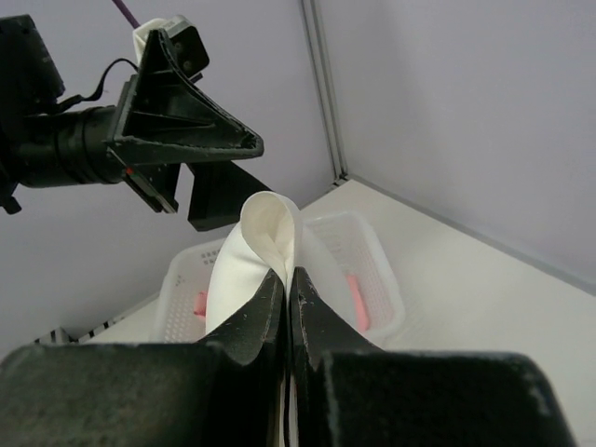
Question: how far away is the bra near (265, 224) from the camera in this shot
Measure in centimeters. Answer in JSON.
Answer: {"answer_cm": 14.3}

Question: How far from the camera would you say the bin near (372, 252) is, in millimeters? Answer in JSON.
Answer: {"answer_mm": 550}

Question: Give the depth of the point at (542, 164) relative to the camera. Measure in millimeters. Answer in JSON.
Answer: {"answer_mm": 523}

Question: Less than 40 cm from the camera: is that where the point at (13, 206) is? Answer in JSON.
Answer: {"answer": true}

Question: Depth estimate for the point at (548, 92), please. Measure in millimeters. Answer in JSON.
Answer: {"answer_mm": 468}

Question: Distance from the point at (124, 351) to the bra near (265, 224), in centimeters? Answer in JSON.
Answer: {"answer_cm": 10.9}

